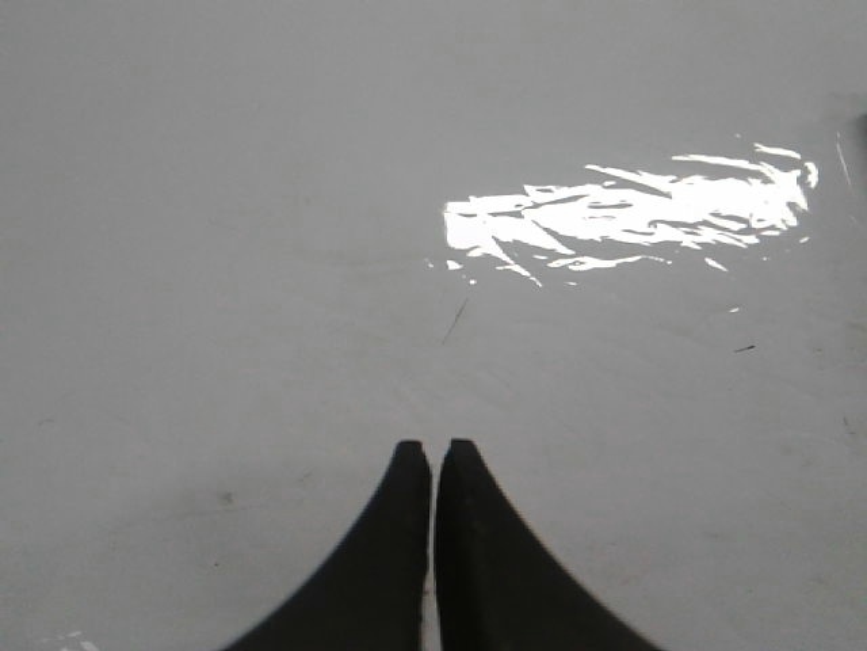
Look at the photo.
**Question:** Find the gripper displacement, left-right and up-down in the camera view, that aligns it with the whiteboard seen at (270,204). Use cm. Tell me briefly.
**Answer:** Move the gripper 5.5 centimeters left and 2.1 centimeters up.

**Question:** Along the approach direction, how far is the whiteboard seen at (270,204) past the fingertips? Use cm. Tell me briefly.
**Answer:** 13.4 centimeters ahead.

